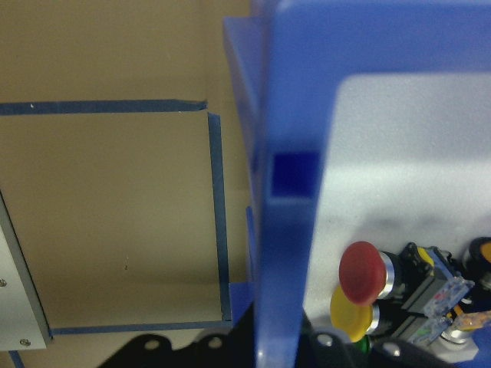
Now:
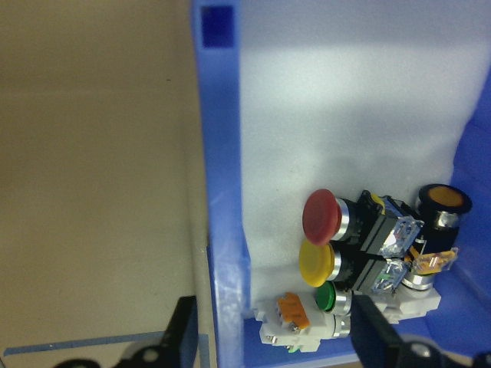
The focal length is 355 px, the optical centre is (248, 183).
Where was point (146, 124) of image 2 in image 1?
out of view
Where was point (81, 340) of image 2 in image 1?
[66, 100]
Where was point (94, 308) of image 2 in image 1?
[80, 45]
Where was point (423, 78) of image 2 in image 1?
out of view
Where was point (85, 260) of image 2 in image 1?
out of view
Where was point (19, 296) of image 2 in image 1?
out of view
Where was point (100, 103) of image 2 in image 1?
out of view
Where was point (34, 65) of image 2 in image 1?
out of view
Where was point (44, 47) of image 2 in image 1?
out of view
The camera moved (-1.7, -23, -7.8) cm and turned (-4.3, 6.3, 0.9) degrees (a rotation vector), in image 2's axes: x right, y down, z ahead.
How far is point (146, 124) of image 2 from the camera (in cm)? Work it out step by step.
Same point in image 1: out of view, so can't triangulate
Depth by eye ~ 24.0 cm
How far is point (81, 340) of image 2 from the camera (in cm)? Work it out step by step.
Same point in image 1: (66, 100)
Lens distortion: small
Without the rotation = (66, 100) rotated by (4.3, -6.3, -0.9) degrees = (7, 68)
Shift in y = 68 - 340 = -272 px
Pixels from centre = 68 - 183 = -115 px
Depth = (focal length * move down - pixels from centre * move ahead) / shift = (355 * (-23) - (-115) * (-7.8)) / (-272) = (-8165 - 897) / (-272) = -9062 / (-272) = 33.3 cm
